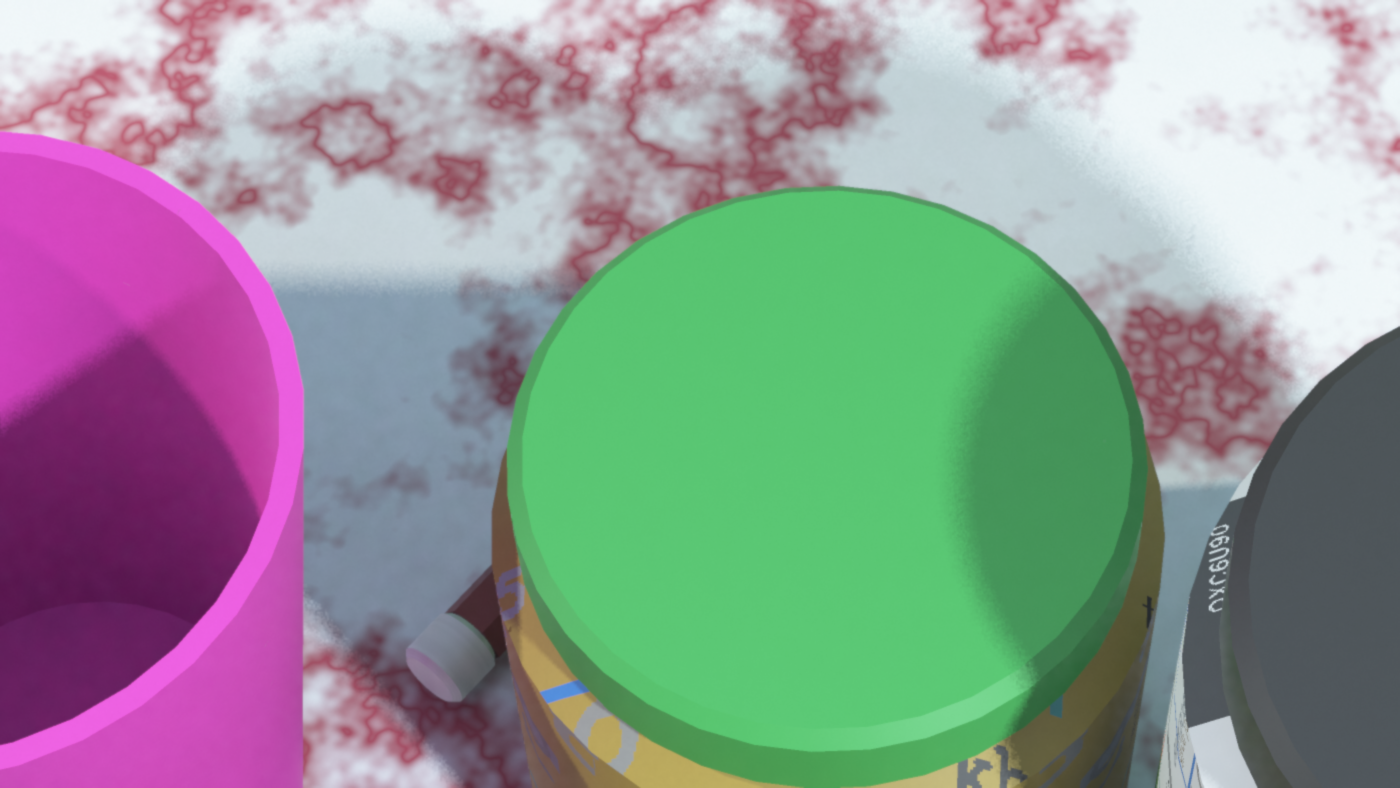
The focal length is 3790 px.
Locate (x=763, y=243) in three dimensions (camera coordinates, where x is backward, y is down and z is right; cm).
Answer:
(-47.6, -1.9, 0.8)

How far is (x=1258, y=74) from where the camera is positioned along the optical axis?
602 mm

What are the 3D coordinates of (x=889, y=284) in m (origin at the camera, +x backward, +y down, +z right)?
(-0.472, -0.014, 0.024)

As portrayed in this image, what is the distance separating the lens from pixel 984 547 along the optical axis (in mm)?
454

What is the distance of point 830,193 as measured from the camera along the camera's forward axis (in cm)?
47.9

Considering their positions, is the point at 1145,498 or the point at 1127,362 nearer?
the point at 1145,498

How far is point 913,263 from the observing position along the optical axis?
474mm

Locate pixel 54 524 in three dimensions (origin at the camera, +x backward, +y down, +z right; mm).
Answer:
(-542, 19, -92)

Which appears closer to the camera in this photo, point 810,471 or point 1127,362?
point 810,471

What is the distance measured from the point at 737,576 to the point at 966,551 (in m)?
0.028

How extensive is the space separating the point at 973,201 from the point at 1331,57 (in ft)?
0.207

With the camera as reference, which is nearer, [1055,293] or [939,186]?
[1055,293]

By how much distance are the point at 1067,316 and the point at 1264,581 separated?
7.4cm

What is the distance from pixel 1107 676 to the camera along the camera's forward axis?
465mm

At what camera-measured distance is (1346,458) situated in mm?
410

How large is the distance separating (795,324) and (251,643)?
77 mm

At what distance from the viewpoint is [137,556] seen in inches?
21.54

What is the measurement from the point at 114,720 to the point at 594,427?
0.069m

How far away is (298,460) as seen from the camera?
0.453 meters

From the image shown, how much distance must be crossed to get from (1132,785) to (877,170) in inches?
4.35

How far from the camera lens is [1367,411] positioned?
1.353ft
